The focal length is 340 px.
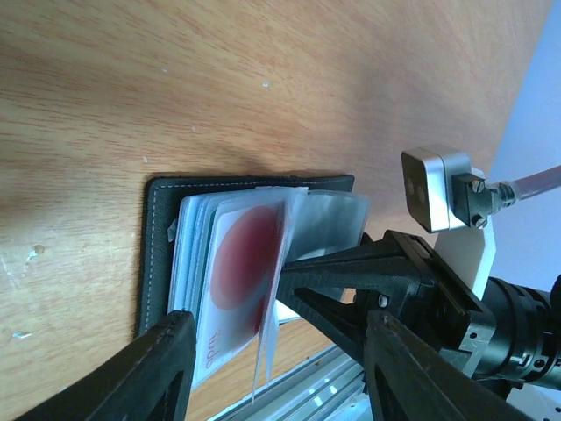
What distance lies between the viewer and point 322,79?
19.0cm

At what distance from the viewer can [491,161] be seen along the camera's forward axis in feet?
2.076

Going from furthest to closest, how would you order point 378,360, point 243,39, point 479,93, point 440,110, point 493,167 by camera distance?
point 493,167
point 479,93
point 440,110
point 243,39
point 378,360

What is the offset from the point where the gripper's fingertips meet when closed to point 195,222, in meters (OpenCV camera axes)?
(-0.034, -0.028, 0.043)

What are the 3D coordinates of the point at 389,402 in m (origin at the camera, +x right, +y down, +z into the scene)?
(0.026, 0.046, 0.080)

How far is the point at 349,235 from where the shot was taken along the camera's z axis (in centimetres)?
22.9

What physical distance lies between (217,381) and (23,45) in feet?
0.627

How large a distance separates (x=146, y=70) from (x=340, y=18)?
0.389 ft

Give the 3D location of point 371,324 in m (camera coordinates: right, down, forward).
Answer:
(0.026, 0.032, 0.094)

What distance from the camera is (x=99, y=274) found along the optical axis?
12.8 centimetres

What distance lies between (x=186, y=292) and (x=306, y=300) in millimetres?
77

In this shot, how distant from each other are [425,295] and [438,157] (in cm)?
7.0

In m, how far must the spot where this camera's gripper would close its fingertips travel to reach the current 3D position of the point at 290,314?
0.126

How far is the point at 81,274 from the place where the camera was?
0.403ft

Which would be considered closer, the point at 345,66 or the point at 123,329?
the point at 123,329

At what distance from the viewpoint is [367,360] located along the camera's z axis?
96 mm

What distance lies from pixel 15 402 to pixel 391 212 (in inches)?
11.87

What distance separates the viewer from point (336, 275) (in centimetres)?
18.4

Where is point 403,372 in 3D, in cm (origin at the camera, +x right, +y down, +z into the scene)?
(2.5, 3.3, 6.9)

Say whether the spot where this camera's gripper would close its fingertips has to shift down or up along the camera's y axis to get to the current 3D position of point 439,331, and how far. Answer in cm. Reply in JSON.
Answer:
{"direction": "down", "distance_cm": 2.7}

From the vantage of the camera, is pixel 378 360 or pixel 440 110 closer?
pixel 378 360

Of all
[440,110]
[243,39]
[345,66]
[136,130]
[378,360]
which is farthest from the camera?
[440,110]

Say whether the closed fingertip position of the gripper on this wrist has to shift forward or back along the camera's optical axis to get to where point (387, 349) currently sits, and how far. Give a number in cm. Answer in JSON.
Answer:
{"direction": "back", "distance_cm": 1.7}

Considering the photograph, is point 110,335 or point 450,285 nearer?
point 110,335

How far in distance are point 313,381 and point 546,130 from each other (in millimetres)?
632

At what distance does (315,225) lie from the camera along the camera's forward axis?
0.693 feet

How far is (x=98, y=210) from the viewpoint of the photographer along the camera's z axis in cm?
12.0
